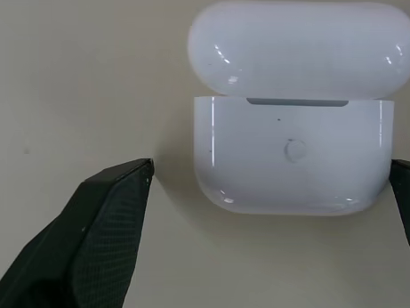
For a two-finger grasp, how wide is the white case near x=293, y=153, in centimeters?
4.9 centimeters
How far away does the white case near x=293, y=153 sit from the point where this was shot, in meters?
0.085 meters
